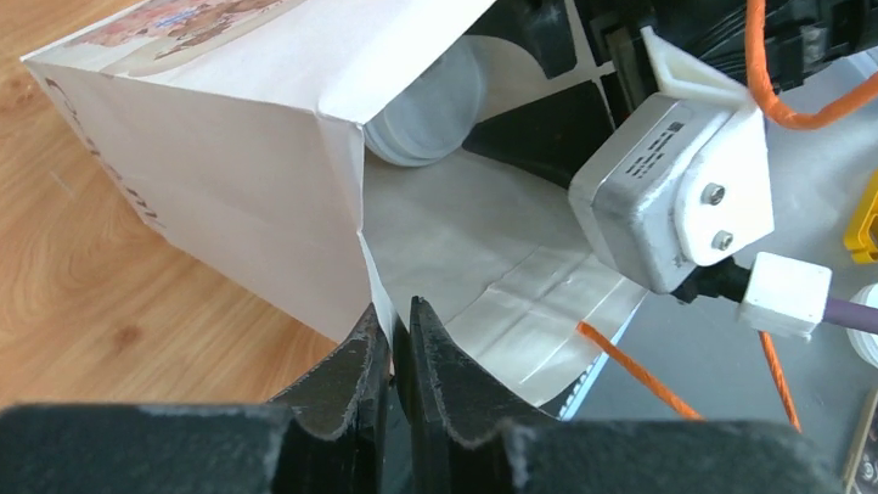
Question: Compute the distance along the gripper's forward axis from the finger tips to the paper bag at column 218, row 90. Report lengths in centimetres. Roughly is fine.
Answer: Around 3 centimetres.

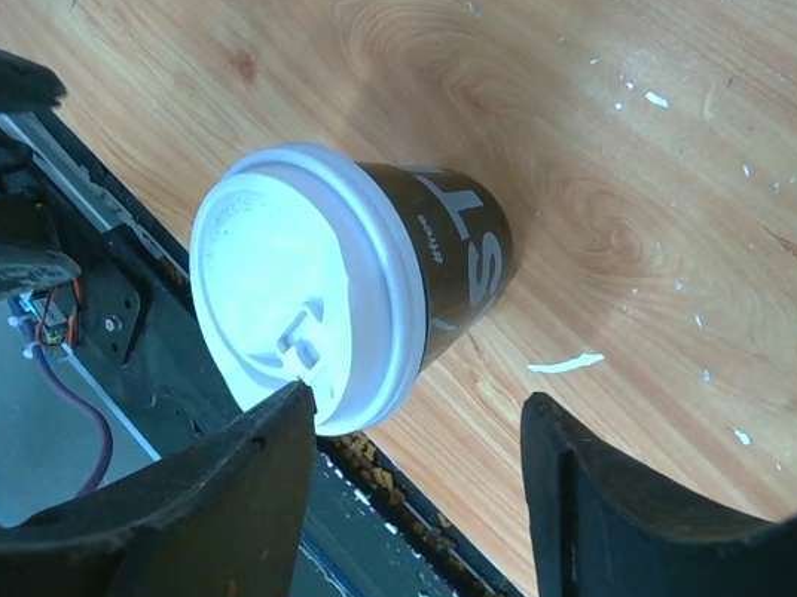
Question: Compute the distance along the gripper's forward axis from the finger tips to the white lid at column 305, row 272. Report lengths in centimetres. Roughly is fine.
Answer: Around 4 centimetres.

